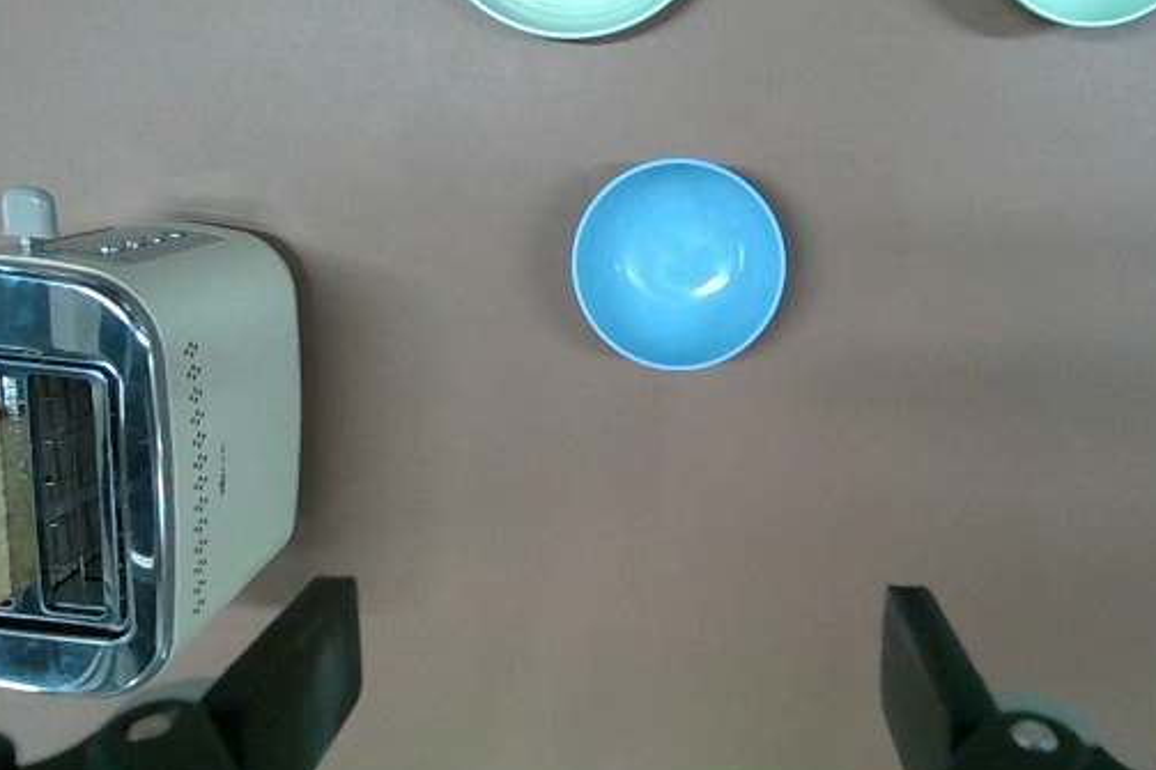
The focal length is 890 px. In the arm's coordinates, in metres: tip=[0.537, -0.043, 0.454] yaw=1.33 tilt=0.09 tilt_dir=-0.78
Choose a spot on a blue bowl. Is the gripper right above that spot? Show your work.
Blue bowl: at (679, 263)
Going straight down, the gripper lands at: (693, 280)
Error right in the image ≈ -0.010 m
Error up in the image ≈ 0.012 m
Image right, in the arm's axes = (cos(yaw), sin(yaw)) = (cos(1.33), sin(1.33)) = (0.238, 0.971)
Image up, in the arm's axes = (-sin(yaw), cos(yaw)) = (-0.971, 0.238)
Move = error right * image right + error up * image up = -0.010 * (0.238, 0.971) + 0.012 * (-0.971, 0.238) = (-0.014, -0.007) m
Goal = tip + move = (0.537, -0.043) + (-0.014, -0.007) = (0.523, -0.050) m
Distance to move = sqrt((-0.014)^2 + (-0.007)^2) = 0.016 m
Lined up (within 0.02 m)? 0.016 < 0.02, so yes
